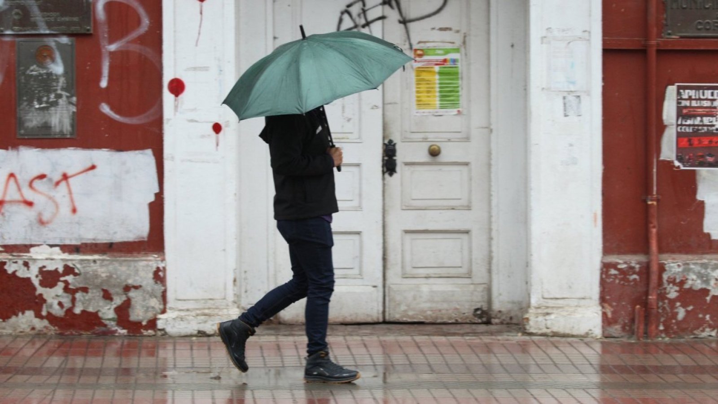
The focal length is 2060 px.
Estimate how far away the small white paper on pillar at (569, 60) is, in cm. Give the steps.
Edge pixels: (567, 37), (567, 91)
Real span ≈ 37.2 cm
Apparent span = 91 - 37 = 54 px
Depth = focal length · real span / apparent span = 2060 · 37.2 / 54 = 1419.1 cm
